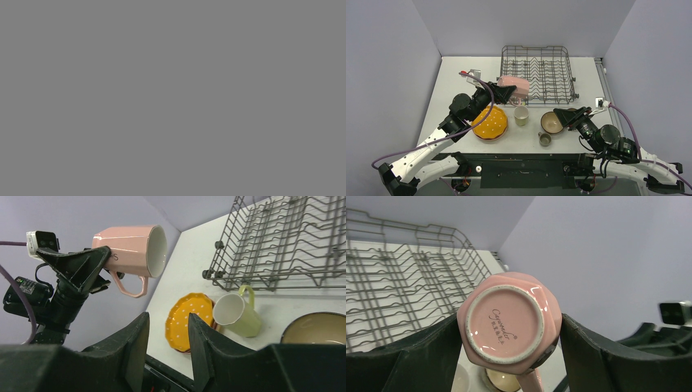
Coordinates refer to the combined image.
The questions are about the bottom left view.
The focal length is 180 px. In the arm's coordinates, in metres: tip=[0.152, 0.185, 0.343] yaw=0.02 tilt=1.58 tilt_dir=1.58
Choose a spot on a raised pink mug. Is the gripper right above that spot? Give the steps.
Raised pink mug: pixel (130, 249)
Going straight down, the gripper lands at: (297, 387)
Error right in the picture ≈ -0.061 m
Error up in the picture ≈ 0.136 m
Picture right, in the arm's axes = (cos(yaw), sin(yaw)) = (cos(0.02), sin(0.02)) = (1.000, 0.020)
Picture up, in the arm's axes = (-sin(yaw), cos(yaw)) = (-0.020, 1.000)
Move = error right · picture right + error up · picture up = -0.061 · (1.000, 0.020) + 0.136 · (-0.020, 1.000) = (-0.064, 0.135) m
New position = tip + move = (0.152, 0.185) + (-0.064, 0.135) = (0.088, 0.320) m
Distance to move = √((-0.064)² + 0.135²) = 0.149 m
Lined up (within 0.02 m)? 0.149 ≥ 0.02, so no
